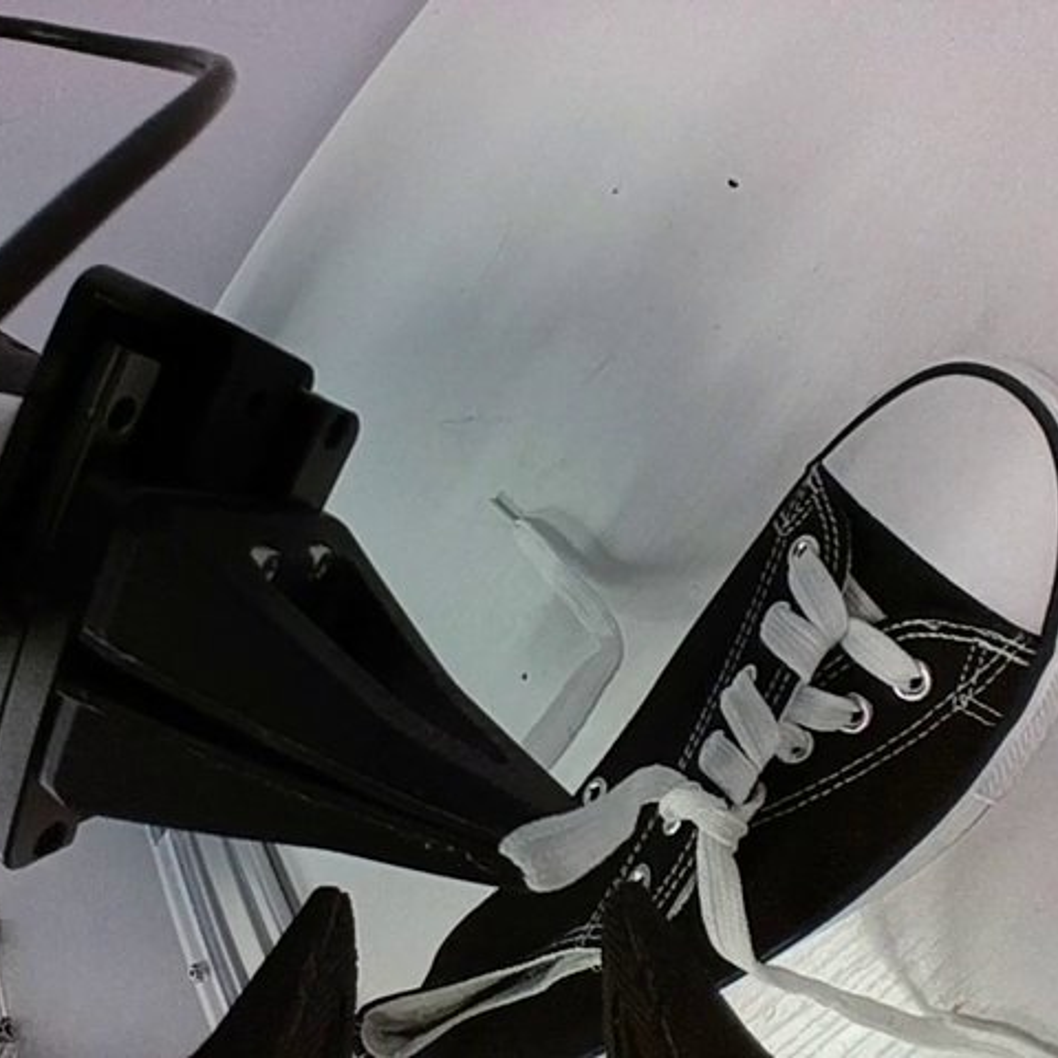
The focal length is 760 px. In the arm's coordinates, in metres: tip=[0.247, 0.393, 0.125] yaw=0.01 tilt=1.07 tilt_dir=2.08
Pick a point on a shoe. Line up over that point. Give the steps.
Shoe: pixel (876, 671)
Going straight down, the gripper lands at: (709, 878)
Offset right in the picture ≈ 0.035 m
Offset up in the picture ≈ 0.041 m
Picture right, in the arm's axes = (cos(yaw), sin(yaw)) = (cos(0.01), sin(0.01)) = (1.000, 0.010)
Picture up, in the arm's axes = (-sin(yaw), cos(yaw)) = (-0.010, 1.000)
Move = offset right × picture right + offset up × picture up = 0.035 × (1.000, 0.010) + 0.041 × (-0.010, 1.000) = (0.035, 0.041) m
New position = tip + move = (0.247, 0.393) + (0.035, 0.041) = (0.282, 0.434) m
Length of the move = √(0.035² + 0.041²) = 0.054 m
Already lined up (within 0.02 m)? 0.054 ≥ 0.02, so no
